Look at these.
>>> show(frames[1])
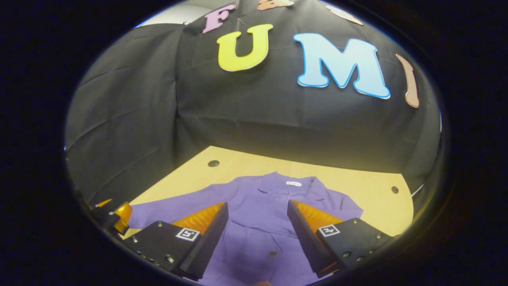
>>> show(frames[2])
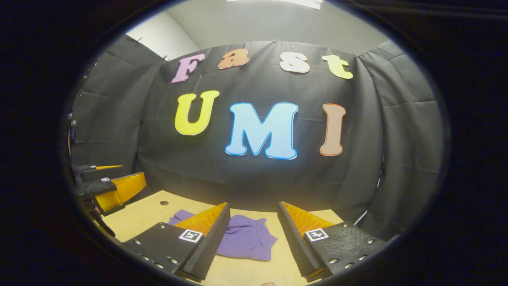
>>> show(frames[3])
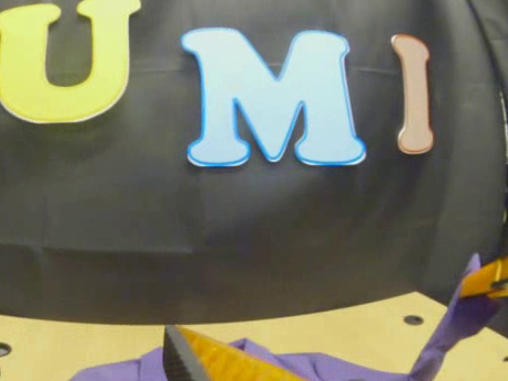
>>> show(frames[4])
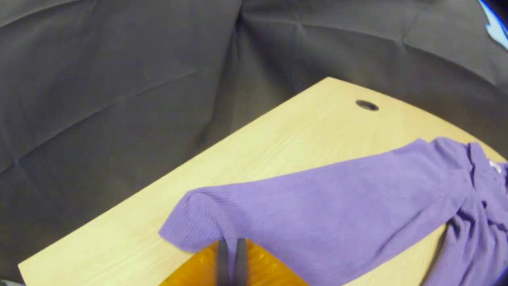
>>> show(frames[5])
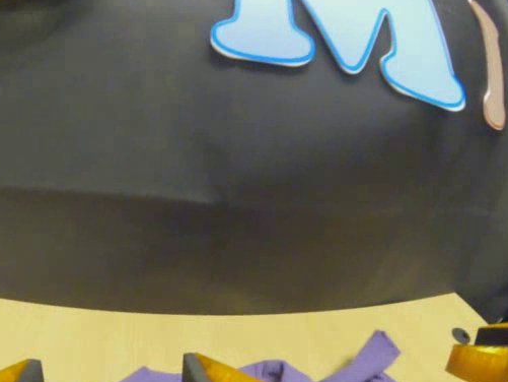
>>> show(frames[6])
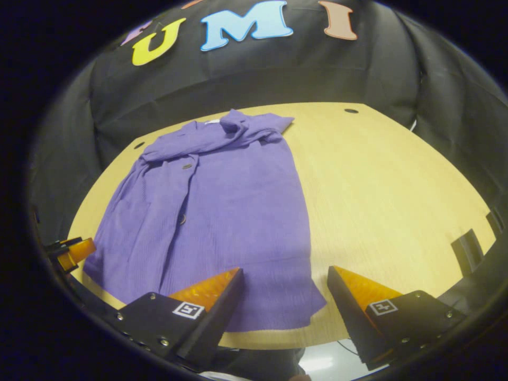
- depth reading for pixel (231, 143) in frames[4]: 0.298 m
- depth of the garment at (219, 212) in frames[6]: 0.226 m
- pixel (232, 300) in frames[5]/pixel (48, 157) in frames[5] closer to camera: pixel (48, 157) in frames[5]
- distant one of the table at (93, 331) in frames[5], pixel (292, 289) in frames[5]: pixel (292, 289) in frames[5]
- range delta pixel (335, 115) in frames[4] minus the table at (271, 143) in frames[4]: 0.085 m
